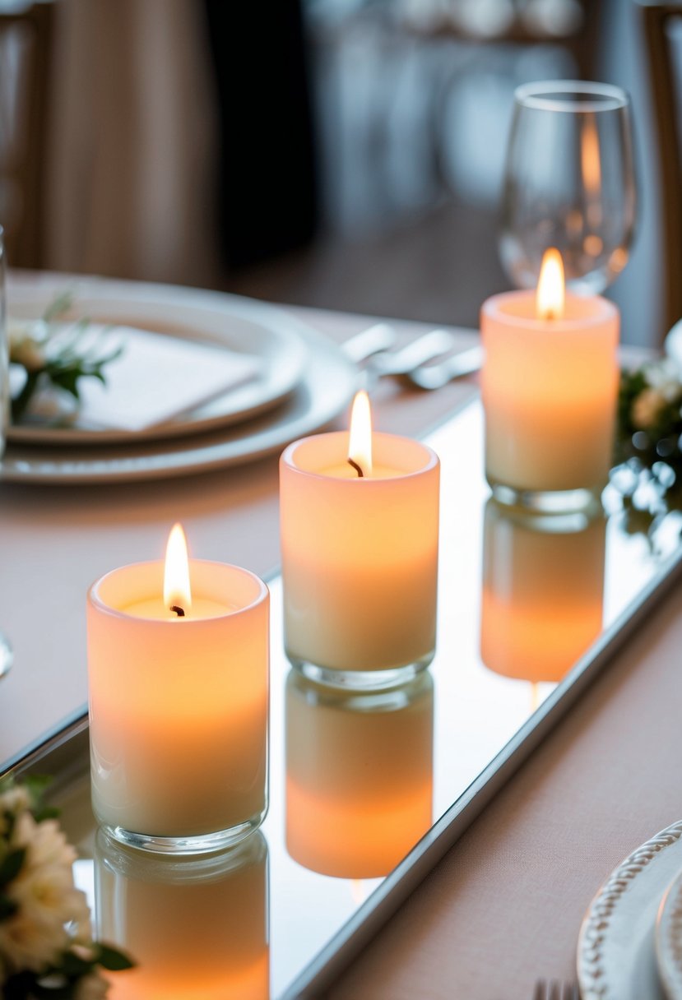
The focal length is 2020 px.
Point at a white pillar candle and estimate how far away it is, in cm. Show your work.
Position in the image: (178, 706)
Edges: (178, 850), (190, 562)
Apparent size = sqrt((190 - 178)^2 + (850 - 562)^2) = 288 px
Physical size: about 10.4 cm
Depth = focal length * physical size / apparent size = 2020 * 10.4 / 288 = 72.9 cm
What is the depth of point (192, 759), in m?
0.728
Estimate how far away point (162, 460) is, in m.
0.997
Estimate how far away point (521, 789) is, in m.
0.783
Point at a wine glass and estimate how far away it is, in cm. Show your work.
Position in the image: (569, 182)
Edges: (567, 284), (573, 80)
Apparent size = sqrt((573 - 567)^2 + (284 - 80)^2) = 204 px
Physical size: about 11.4 cm
Depth = focal length * physical size / apparent size = 2020 * 11.4 / 204 = 112.9 cm
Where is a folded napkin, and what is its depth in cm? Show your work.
Position in the image: (153, 377)
Edges: (31, 407), (261, 365)
Apparent size = sqrt((261 - 31)^2 + (407 - 365)^2) = 234 px
Physical size: about 12.2 cm
Depth = focal length * physical size / apparent size = 2020 * 12.2 / 234 = 105.3 cm
